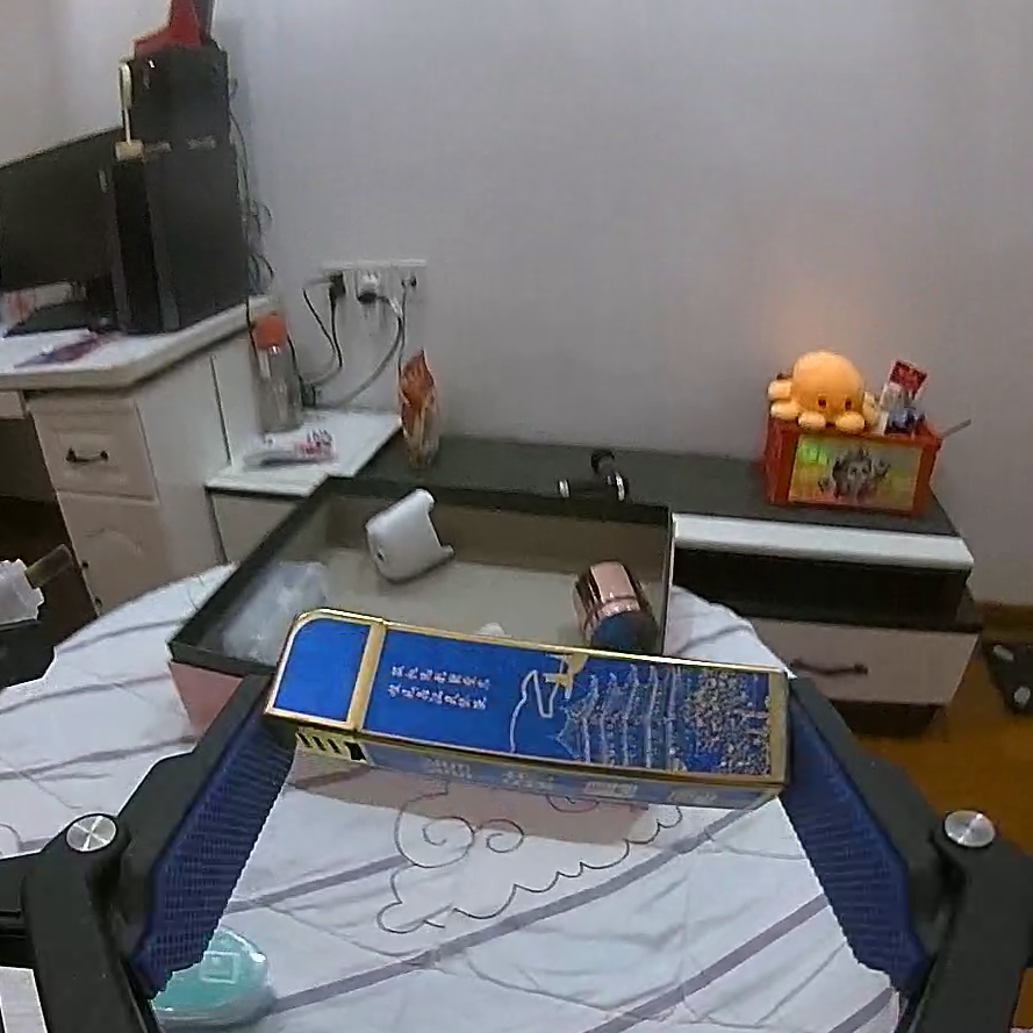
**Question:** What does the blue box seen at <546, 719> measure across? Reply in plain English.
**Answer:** I'd put it at 0.023 meters.

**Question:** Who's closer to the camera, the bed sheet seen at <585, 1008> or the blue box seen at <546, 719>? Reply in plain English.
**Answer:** The blue box is in front.

